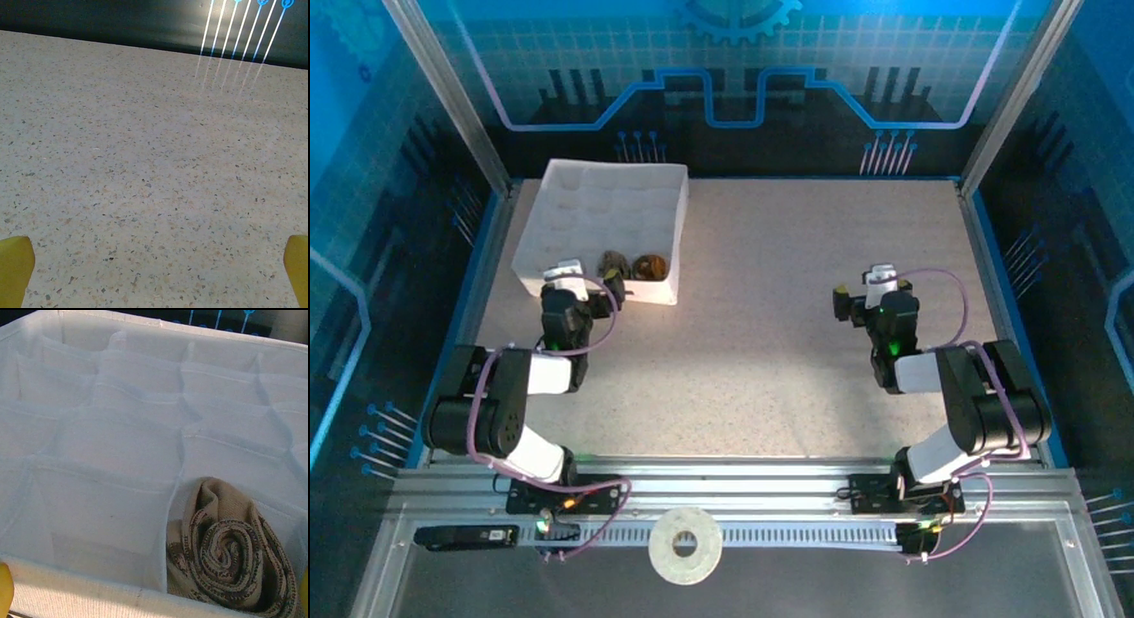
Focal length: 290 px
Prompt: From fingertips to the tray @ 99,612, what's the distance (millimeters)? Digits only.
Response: 25

